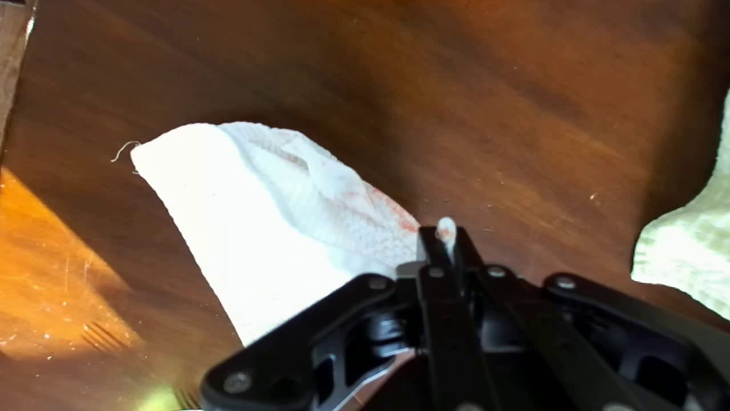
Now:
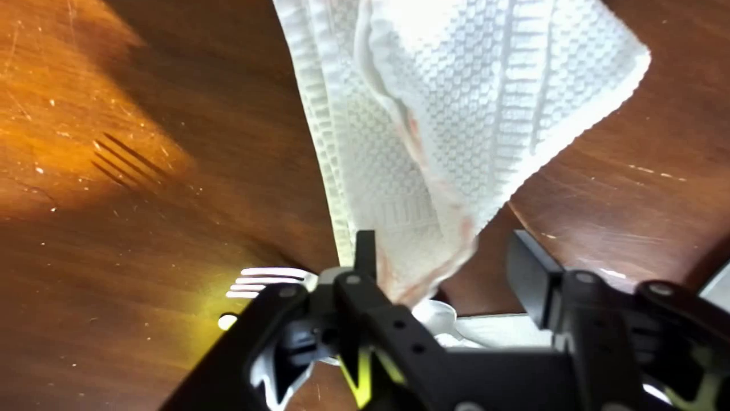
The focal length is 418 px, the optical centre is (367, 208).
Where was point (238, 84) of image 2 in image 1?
[176, 306]
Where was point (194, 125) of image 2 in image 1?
[147, 323]
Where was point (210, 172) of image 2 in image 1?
[153, 348]
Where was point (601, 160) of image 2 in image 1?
hidden
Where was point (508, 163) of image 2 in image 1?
hidden
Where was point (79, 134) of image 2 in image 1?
[76, 320]
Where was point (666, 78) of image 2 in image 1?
hidden
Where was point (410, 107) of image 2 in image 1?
hidden
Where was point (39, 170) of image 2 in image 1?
[46, 336]
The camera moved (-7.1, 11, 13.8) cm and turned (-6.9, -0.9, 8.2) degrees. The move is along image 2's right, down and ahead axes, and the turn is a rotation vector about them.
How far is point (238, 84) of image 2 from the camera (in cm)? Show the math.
In image 1: (176, 306)
Lens distortion: small
Corrected for the turn = (176, 306) rotated by (6.9, 0.9, -8.2) degrees = (200, 279)
Shift in y = 279 - 84 = 195 px
Pixels from centre = 279 - 208 = 71 px
Depth = (focal length * move down - pixels from centre * move ahead) / shift = (418 * 11 - 71 * 13.8) / 195 = (4598 - 979.8) / 195 = 3618.2 / 195 = 18.6 cm
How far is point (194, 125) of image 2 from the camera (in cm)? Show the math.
In image 1: (147, 323)
Lens distortion: small
Corrected for the turn = (147, 323) rotated by (6.9, 0.9, -8.2) degrees = (176, 298)
Shift in y = 298 - 125 = 173 px
Pixels from centre = 298 - 208 = 90 px
Depth = (focal length * move down - pixels from centre * move ahead) / shift = (418 * 11 - 90 * 13.8) / 173 = (4598 - 1242) / 173 = 3356 / 173 = 19.4 cm
